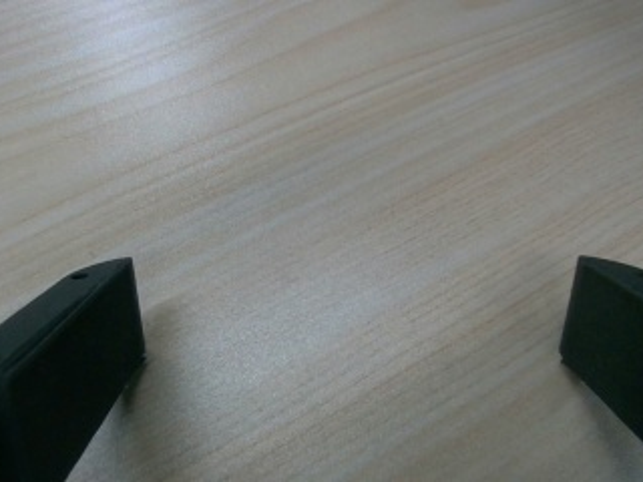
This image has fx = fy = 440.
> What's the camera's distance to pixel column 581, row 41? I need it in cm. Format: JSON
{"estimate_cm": 15}
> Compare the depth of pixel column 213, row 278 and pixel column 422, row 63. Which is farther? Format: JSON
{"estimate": "pixel column 422, row 63"}
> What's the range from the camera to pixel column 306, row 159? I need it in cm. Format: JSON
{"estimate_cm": 12}
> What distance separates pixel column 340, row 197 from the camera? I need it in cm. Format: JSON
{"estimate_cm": 12}
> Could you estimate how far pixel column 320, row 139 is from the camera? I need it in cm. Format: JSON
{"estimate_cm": 13}
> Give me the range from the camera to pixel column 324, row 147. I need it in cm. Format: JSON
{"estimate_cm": 13}
